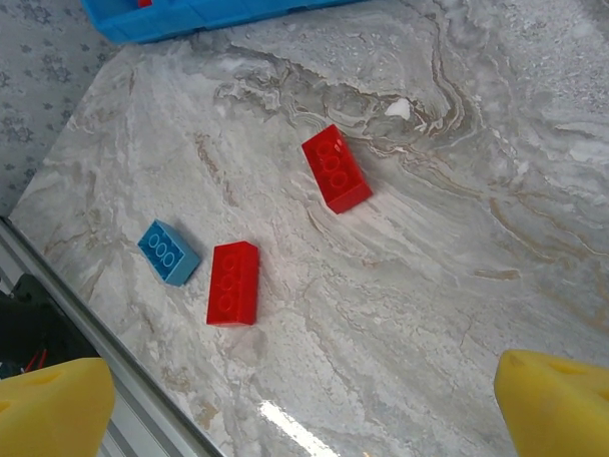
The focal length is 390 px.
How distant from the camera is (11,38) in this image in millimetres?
568

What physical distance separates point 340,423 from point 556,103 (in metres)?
0.25

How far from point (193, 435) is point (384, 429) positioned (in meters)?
0.15

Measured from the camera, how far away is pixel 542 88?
0.26m

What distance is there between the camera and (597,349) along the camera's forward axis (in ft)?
0.66

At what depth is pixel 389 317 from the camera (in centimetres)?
25.7

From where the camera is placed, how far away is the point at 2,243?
0.57 meters

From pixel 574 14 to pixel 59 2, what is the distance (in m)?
0.69

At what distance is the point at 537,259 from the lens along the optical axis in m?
0.23

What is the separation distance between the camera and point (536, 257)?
0.749 ft

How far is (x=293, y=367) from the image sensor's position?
10.95 inches

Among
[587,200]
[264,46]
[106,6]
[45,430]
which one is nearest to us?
[45,430]

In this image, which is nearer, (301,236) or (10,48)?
(301,236)

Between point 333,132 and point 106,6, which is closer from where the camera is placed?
point 333,132

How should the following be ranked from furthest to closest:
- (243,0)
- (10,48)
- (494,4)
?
(10,48) → (243,0) → (494,4)

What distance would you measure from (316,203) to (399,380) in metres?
0.14

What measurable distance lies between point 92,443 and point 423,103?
0.963 feet

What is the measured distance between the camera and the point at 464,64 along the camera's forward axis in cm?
29.6

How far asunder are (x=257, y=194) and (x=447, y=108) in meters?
0.17

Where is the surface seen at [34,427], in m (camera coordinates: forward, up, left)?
(0.068, -0.035, 0.047)

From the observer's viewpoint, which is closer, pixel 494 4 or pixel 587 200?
pixel 587 200

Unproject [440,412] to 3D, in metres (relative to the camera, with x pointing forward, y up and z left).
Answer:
(0.225, -0.106, -0.078)

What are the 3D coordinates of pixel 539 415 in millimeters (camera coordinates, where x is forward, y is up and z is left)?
(79, -38, -48)
